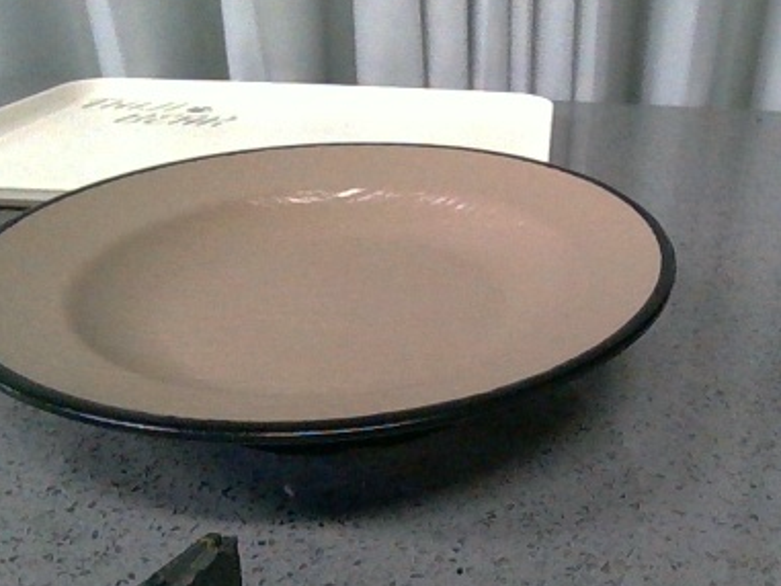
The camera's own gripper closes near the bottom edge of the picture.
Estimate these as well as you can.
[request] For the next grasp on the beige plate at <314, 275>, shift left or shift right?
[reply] left
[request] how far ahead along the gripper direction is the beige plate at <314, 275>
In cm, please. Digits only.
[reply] 21.1
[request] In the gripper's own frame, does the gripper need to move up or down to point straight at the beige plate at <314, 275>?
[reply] down
